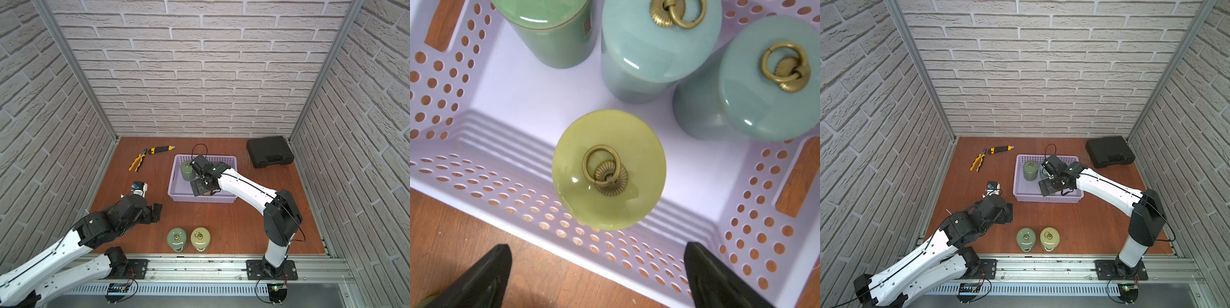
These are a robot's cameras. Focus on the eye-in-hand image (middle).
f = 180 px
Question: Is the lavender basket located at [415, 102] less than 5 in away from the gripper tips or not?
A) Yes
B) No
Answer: B

